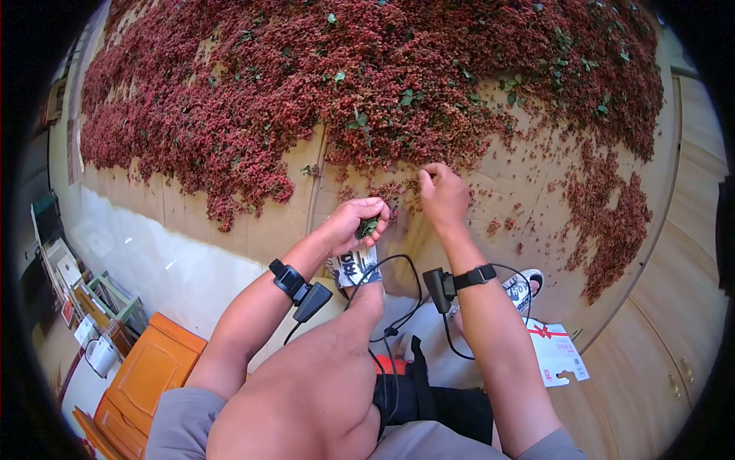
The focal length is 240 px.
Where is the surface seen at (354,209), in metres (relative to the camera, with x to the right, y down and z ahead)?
(-0.032, -0.042, 0.364)

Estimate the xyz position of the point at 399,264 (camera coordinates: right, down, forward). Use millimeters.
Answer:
(53, 62, 538)

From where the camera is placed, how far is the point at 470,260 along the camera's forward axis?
33.0 cm

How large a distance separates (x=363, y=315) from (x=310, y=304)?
103mm

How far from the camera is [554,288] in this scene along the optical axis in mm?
573

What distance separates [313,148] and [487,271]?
37.2 cm

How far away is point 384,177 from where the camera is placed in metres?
0.458

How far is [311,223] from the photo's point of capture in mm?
482

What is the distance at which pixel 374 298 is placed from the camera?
0.450 m

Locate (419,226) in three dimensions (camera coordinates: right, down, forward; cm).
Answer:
(9.3, -2.3, 49.9)

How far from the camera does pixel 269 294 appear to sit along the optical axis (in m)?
0.311

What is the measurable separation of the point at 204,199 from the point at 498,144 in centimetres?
70.2

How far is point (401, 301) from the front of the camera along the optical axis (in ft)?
1.996

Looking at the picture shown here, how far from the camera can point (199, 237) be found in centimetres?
52.9

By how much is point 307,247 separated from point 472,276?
24.9 centimetres

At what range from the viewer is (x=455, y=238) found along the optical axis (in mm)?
342

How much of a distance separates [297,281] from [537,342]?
703 mm

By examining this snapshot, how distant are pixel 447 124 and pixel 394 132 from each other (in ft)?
0.327
